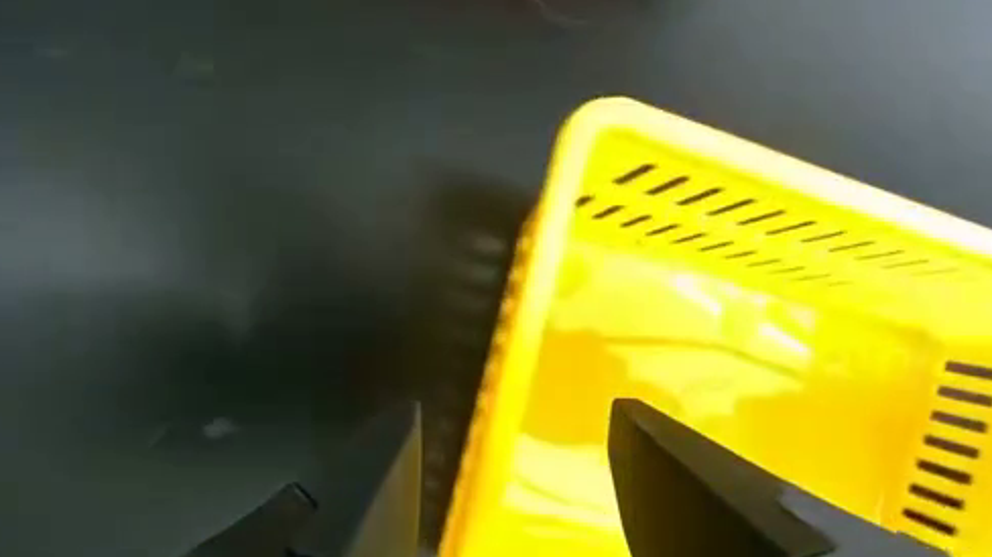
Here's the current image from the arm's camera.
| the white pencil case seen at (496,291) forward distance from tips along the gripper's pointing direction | Not in frame |
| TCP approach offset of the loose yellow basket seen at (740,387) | 2.2 in |
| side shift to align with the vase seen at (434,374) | Not in this picture |
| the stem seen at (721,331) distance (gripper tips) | Stem not found |
